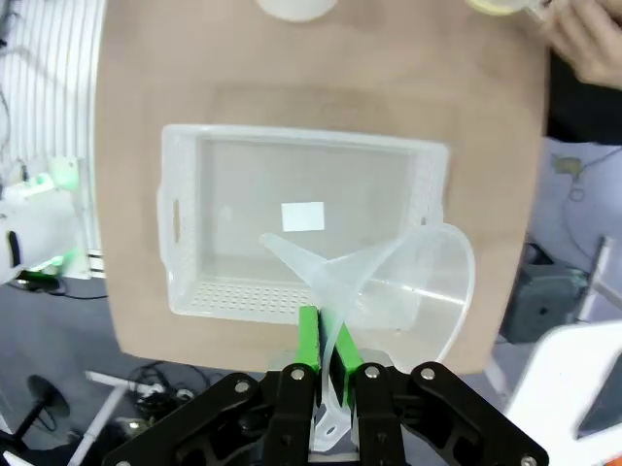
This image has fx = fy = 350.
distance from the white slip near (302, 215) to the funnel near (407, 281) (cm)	26
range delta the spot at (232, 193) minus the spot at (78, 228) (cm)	-13
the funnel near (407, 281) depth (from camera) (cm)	18
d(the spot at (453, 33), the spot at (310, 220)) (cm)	30
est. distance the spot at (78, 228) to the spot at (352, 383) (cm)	63
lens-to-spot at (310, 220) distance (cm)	43
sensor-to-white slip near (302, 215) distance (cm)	43
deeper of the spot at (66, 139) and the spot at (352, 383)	spot at (66, 139)
